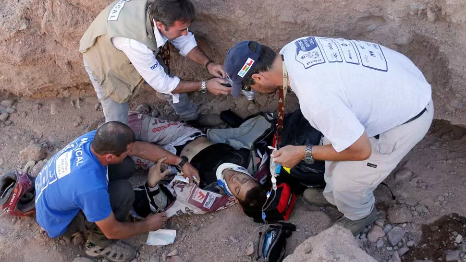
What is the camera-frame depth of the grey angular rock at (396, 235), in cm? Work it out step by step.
Opposite edges: (390, 243), (404, 229)
True size parallel to the image plane: about 14.9 cm
Apparent size = sqrt((404 - 390)^2 + (243 - 229)^2) = 20 px
Focal length: about 430 px
Depth = focal length * true size / apparent size = 430 * 14.9 / 20 = 320.4 cm
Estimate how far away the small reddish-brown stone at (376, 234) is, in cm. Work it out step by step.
Opposite edges: (367, 238), (382, 228)
True size parallel to the image plane: about 13.4 cm
Apparent size = sqrt((382 - 367)^2 + (238 - 228)^2) = 18 px
Depth = focal length * true size / apparent size = 430 * 13.4 / 18 = 320.1 cm
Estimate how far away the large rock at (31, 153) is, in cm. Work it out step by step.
Opposite edges: (20, 152), (46, 153)
True size parallel to the image plane: about 26.3 cm
Apparent size = sqrt((46 - 20)^2 + (153 - 152)^2) = 26 px
Depth = focal length * true size / apparent size = 430 * 26.3 / 26 = 435.0 cm
